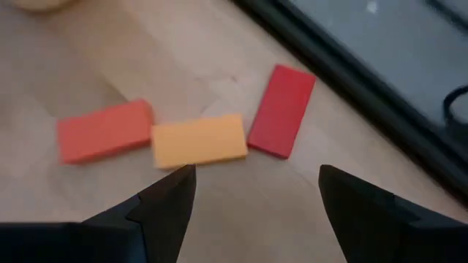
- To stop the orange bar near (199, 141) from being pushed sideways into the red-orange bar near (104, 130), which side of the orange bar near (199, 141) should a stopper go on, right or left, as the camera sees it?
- Left
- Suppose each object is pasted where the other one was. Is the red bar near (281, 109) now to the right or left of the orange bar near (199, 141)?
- Left
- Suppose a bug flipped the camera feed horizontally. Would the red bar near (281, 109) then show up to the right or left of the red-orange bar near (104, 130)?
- Left
